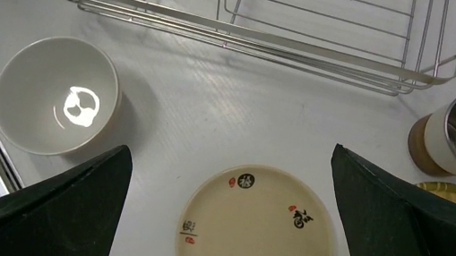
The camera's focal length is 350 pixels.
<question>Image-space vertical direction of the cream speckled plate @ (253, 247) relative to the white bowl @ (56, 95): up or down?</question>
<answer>down</answer>
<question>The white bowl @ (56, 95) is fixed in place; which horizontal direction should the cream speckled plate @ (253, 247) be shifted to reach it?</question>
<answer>left</answer>
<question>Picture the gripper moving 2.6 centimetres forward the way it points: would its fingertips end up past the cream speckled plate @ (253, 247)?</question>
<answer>No.</answer>
